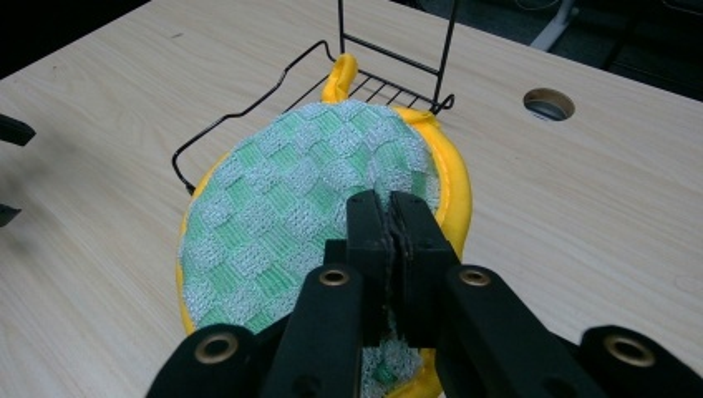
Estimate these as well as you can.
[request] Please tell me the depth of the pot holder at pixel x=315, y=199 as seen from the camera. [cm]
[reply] Close to 12.2 cm.
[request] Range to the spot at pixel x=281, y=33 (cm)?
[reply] Its depth is about 46.1 cm.
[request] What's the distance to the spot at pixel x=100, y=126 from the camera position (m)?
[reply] Around 0.383 m.
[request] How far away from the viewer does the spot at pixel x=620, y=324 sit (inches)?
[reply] Looks like 9.6 in.
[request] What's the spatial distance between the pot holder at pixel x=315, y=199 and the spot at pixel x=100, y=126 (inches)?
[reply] About 14.7 in apart.
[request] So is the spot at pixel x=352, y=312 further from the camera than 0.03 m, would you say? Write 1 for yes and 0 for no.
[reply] 1
